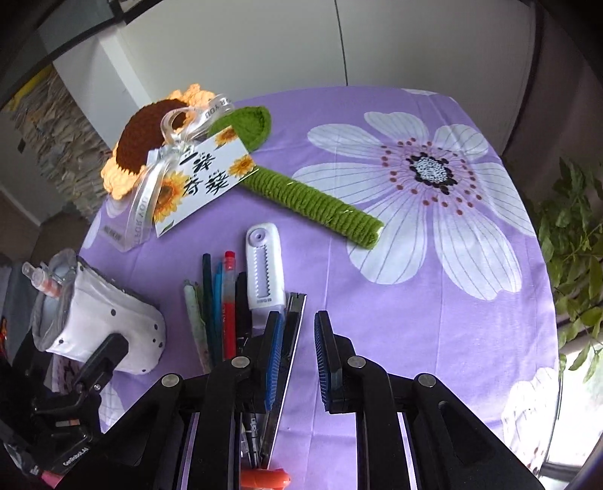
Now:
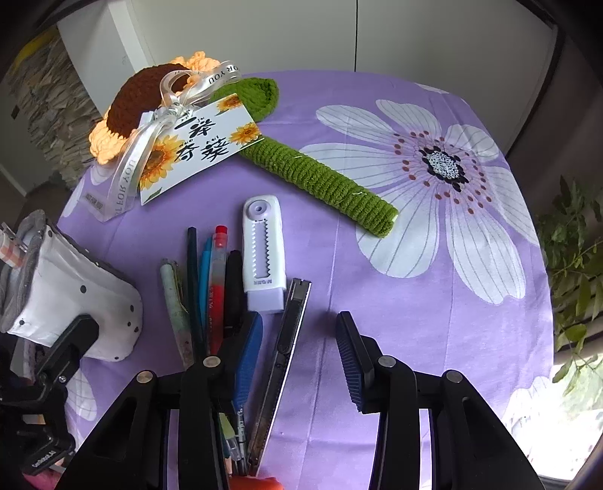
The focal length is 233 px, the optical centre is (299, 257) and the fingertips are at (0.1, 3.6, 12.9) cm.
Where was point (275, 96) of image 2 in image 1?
[268, 123]
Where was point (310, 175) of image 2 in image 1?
[301, 199]
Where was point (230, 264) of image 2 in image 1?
[239, 284]
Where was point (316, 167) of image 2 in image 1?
[306, 191]
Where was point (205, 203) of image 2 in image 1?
[213, 231]
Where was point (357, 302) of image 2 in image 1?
[349, 310]
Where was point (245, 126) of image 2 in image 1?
[242, 158]
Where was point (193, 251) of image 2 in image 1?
[208, 274]
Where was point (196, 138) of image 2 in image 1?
[200, 173]
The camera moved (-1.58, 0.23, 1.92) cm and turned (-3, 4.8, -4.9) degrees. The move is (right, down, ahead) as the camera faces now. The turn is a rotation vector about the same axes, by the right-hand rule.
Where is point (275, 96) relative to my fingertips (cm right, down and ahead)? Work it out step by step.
Match in image 1: (268, 123)
Lens distortion: too large to triangulate
Estimated depth ≈ 20.6 cm
Right of the camera ≈ -2.6 cm
Down from the camera ≈ -17.4 cm
From the fingertips = (right, down, depth) - fingertips = (-2.6, -17.4, 20.6) - (0.1, 3.6, 12.9) = (-2.7, -21.0, 7.7) cm
Between the fingers? no
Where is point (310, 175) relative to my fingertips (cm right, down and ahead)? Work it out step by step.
Match in image 1: (301, 199)
Lens distortion: small
Without the rotation = (301, 199) rotated by (3, -4.8, 4.9) degrees = (287, 185)
Disparity in x = 287 - 310 = -23 px
Pixels from centre = 287 - 299 = -12 px
Depth = (focal length * move right - pixels from centre * move ahead) / disparity = (233 * (-1.58) - (-12) * 1.92) / (-23) = (-368.14 - (-23.04)) / (-23) = -345.1 / (-23) = 15.0 cm
Right of the camera ≈ 0.8 cm
Down from the camera ≈ -5.6 cm
From the fingertips = (right, down, depth) - fingertips = (0.8, -5.6, 15.0) - (0.1, 3.6, 12.9) = (0.7, -9.2, 2.1) cm
Between the fingers? no
